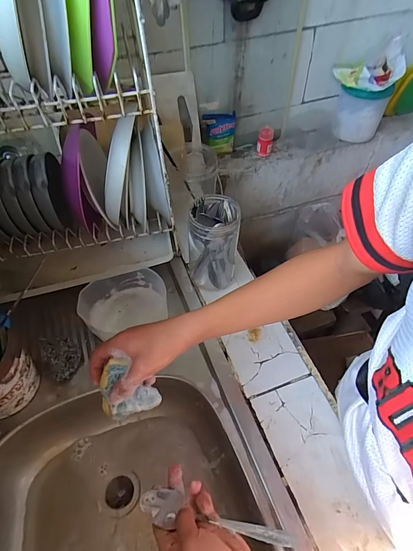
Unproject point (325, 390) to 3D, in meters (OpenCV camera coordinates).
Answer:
(0.196, 0.190, 0.541)

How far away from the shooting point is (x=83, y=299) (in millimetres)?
580

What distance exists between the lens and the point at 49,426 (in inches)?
20.83

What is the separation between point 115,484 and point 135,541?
0.286ft

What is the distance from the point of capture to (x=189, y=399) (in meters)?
0.592

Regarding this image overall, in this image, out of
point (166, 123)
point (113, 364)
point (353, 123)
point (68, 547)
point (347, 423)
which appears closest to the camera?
point (113, 364)

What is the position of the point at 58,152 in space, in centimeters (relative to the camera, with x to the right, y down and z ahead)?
(-37.7, -31.3, 83.7)

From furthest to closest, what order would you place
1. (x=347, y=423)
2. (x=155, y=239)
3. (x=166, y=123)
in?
(x=166, y=123), (x=155, y=239), (x=347, y=423)

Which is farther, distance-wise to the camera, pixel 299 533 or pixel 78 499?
pixel 78 499

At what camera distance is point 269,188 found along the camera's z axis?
1.040 metres

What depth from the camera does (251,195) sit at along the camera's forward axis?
103.4 centimetres

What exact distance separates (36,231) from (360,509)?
26.91 inches

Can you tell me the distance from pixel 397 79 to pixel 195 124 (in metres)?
0.590

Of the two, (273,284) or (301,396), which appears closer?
(273,284)

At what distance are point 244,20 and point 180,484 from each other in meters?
0.927

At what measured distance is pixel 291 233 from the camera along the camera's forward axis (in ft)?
4.019

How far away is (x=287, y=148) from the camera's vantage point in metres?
1.005

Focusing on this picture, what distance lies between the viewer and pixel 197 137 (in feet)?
2.896

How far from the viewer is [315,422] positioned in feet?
1.669

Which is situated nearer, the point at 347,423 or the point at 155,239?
the point at 347,423

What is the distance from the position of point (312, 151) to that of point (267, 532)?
955mm

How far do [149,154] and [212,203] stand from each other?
0.144 metres

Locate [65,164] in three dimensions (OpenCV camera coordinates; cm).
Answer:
(-25.2, -19.9, 58.8)
